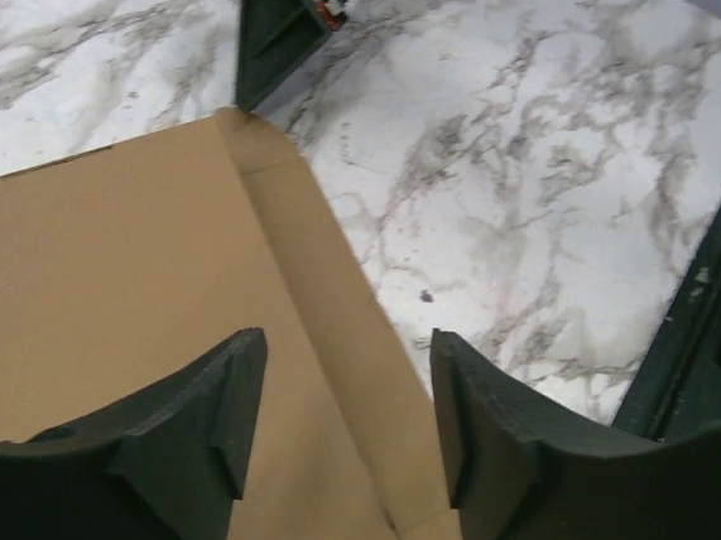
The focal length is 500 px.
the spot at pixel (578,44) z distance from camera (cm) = 46.3
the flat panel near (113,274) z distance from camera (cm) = 25.3
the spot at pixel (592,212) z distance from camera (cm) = 37.6
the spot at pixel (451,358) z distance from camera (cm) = 11.7
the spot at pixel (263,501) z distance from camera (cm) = 21.2
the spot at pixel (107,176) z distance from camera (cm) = 27.9
